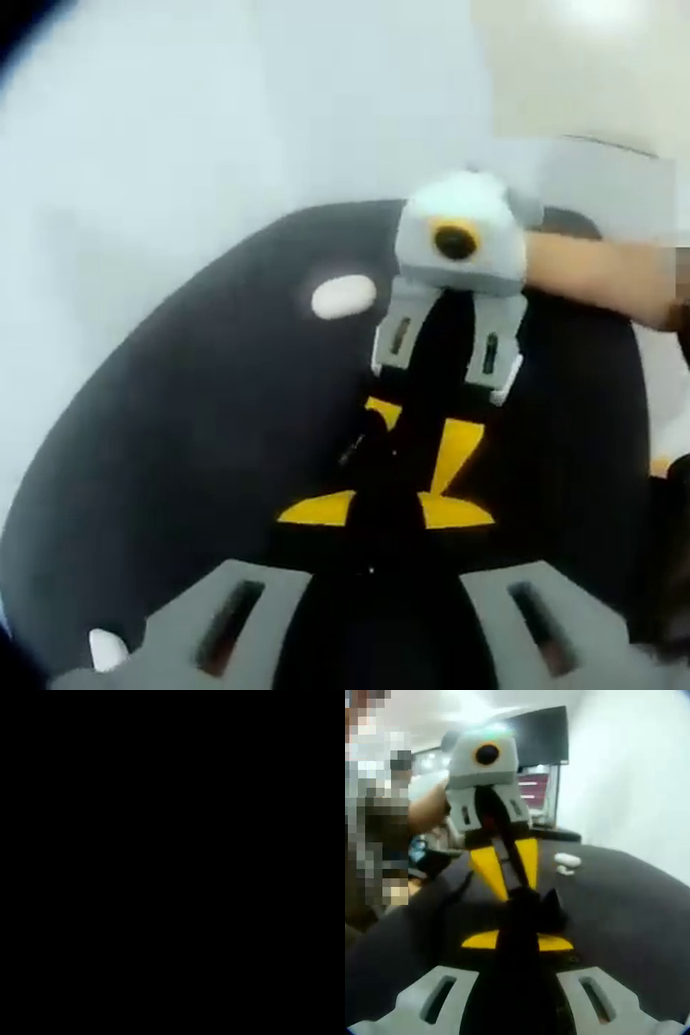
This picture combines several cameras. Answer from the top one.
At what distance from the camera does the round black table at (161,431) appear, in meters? The camera is 0.245 m from the round black table at (161,431).
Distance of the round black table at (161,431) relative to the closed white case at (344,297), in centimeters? Roughly 22.1 cm.
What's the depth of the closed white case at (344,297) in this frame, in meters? It's 0.285 m away.
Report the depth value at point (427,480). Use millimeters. I'd say 137 mm.
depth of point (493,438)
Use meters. Maybe 0.161 m.
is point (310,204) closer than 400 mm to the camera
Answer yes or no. no
